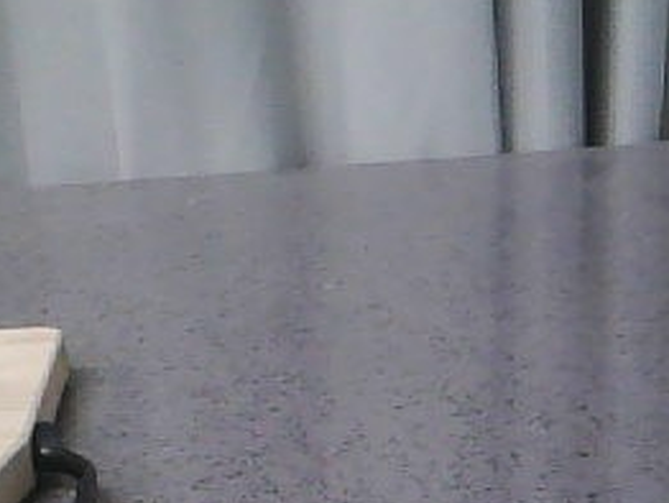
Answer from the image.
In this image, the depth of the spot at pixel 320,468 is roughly 0.373 metres.
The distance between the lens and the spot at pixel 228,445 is 0.393 metres.
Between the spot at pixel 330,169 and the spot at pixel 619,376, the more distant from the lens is the spot at pixel 330,169.
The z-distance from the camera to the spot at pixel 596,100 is 0.789 metres.
